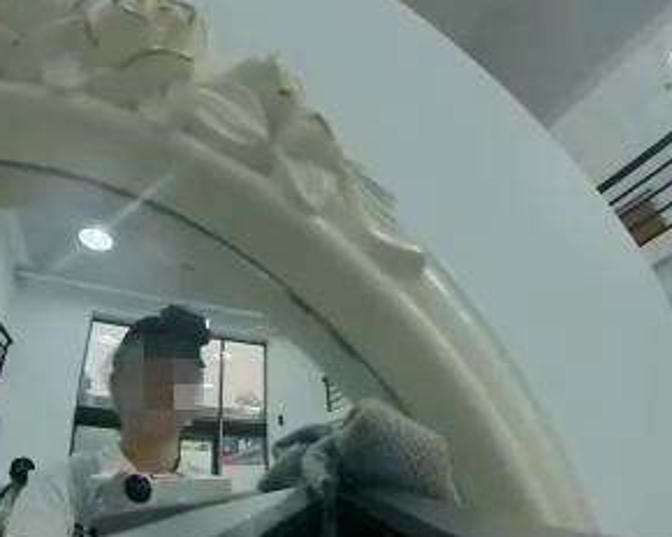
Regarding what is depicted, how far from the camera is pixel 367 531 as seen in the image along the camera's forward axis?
0.257ft

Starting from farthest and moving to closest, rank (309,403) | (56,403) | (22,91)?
(309,403) → (56,403) → (22,91)

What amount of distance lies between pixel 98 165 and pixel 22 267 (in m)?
6.511

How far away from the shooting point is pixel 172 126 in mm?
115

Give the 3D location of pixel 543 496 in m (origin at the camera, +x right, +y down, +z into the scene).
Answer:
(0.085, 0.088, 0.112)

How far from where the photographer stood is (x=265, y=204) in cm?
12.5

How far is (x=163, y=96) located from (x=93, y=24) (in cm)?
4.2

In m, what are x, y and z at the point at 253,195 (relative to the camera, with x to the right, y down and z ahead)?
(-0.029, -0.027, 0.124)

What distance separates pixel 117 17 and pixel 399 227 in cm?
13.7

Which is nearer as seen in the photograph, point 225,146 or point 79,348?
point 225,146

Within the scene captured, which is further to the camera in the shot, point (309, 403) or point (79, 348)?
point (309, 403)

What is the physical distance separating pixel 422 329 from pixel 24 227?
19.230ft

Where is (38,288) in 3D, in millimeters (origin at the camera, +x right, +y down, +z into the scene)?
(-4900, 172, 4692)

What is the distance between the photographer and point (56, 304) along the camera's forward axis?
15.591 ft

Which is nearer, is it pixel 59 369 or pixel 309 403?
pixel 59 369

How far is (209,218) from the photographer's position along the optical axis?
0.131 m

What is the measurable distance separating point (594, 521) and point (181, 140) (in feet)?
0.787

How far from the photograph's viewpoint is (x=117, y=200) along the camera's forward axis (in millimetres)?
125

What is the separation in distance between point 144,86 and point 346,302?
4.27 inches

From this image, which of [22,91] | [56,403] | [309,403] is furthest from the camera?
[309,403]

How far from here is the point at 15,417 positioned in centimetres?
362.5

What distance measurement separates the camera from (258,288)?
5.61 inches

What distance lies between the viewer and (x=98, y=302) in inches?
202.77
